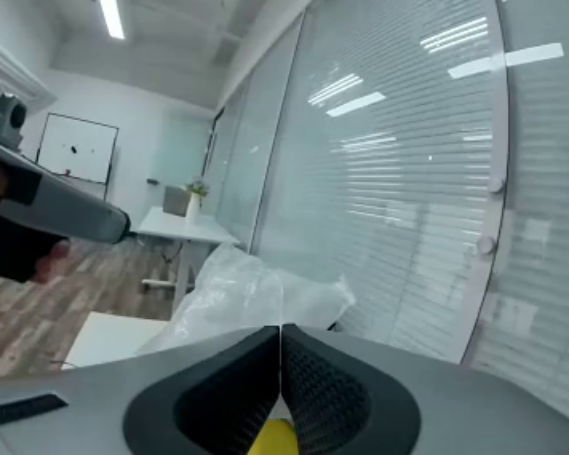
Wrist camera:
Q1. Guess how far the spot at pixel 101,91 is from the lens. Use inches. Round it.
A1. Its depth is about 116 in.

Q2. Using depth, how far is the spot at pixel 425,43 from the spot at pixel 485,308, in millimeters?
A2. Looks like 640 mm.

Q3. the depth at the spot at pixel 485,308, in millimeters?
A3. Approximately 330 mm.

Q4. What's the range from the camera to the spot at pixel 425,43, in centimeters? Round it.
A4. Estimated at 47 cm.

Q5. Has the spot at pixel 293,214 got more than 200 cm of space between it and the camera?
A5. No.

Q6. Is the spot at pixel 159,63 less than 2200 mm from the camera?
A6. No.

